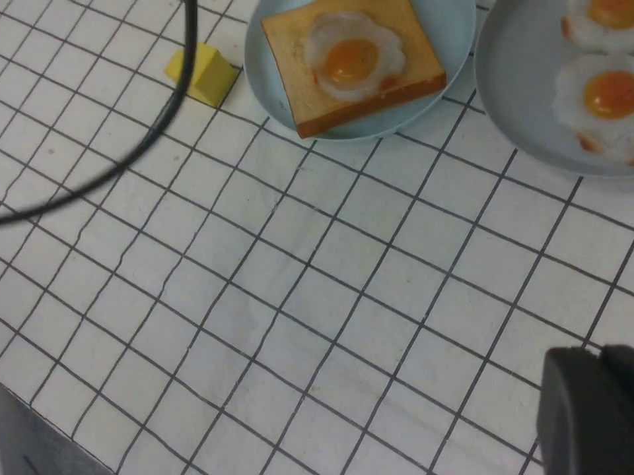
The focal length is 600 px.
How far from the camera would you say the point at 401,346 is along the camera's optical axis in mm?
403

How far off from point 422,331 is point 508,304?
6.0 cm

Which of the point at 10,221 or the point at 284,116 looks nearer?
the point at 284,116

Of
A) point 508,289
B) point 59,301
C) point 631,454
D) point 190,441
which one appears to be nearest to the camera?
point 631,454

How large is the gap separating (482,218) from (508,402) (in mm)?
125

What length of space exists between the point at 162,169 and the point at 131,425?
0.21m

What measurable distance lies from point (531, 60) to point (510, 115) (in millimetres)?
46

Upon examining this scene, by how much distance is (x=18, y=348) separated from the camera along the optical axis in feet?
1.65

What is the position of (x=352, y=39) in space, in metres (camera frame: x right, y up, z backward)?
(0.027, 0.150, -0.456)

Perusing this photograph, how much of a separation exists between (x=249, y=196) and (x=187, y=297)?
0.301ft

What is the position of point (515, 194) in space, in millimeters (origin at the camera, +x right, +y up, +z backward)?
(138, 30, -410)

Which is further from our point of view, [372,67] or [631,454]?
[372,67]

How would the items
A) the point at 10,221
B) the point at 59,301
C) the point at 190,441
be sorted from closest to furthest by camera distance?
1. the point at 190,441
2. the point at 59,301
3. the point at 10,221

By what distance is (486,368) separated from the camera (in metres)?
0.38

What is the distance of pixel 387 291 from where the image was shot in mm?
418

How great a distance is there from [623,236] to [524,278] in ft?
0.22

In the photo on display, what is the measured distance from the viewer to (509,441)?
0.36 m

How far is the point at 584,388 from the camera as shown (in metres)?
0.09

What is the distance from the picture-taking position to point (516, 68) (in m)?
0.43

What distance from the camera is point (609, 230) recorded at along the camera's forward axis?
38.3cm

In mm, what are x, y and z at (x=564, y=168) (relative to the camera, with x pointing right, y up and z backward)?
(162, 45, -387)

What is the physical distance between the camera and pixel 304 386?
16.37 inches

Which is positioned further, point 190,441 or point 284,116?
point 284,116
